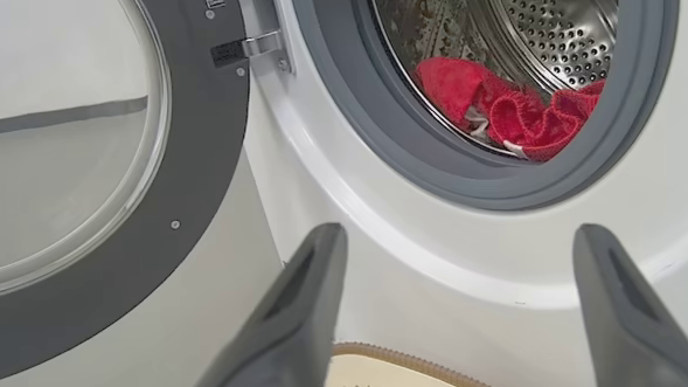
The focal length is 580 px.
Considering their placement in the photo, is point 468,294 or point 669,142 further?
point 468,294

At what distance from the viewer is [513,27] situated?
614mm

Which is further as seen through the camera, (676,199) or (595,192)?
(595,192)

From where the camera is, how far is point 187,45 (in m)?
0.487

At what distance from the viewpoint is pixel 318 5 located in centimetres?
47.2

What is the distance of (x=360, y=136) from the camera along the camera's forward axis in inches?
19.58

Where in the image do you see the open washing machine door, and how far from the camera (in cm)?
(203, 115), 51.6 cm

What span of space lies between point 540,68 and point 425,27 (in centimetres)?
14.1

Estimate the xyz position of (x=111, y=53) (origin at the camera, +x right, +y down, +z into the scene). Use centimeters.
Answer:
(-18.0, -11.1, 47.4)

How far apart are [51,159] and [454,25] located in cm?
39.7

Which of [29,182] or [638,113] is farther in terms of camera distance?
[29,182]

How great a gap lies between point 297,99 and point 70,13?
0.625 feet

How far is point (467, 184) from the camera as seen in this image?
42.8cm

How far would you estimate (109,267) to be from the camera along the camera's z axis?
535 mm

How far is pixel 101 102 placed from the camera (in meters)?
0.487

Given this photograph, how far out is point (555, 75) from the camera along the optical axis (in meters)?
0.595

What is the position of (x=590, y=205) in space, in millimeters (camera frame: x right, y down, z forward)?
(159, 8, 353)

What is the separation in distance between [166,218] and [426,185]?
0.772 feet
